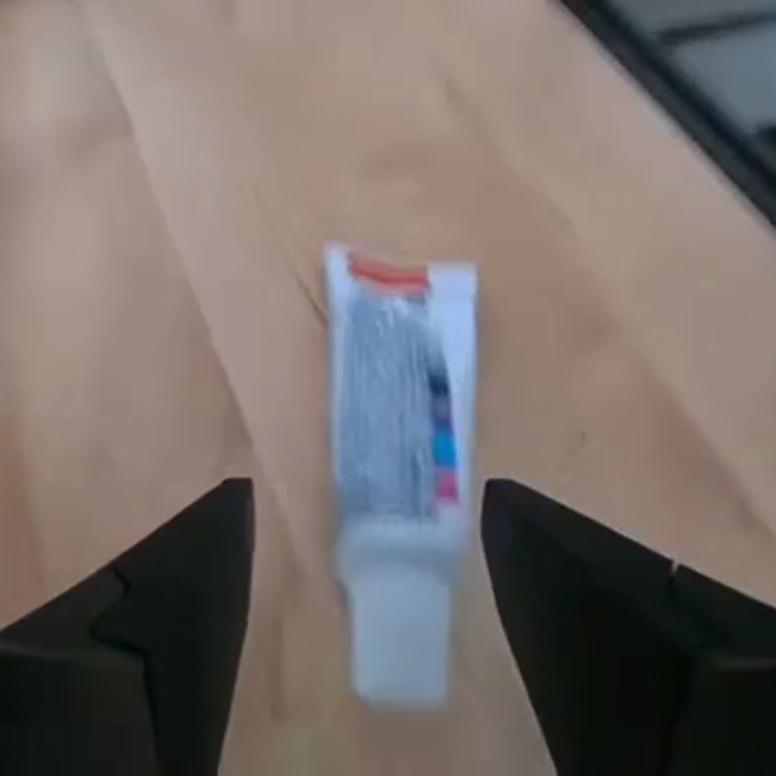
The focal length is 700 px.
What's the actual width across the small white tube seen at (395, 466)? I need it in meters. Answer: To fit around the small white tube seen at (395, 466), the fingers should spread 0.027 m.
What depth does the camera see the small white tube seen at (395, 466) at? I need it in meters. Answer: Measured from the camera, the small white tube seen at (395, 466) is 0.136 m away.
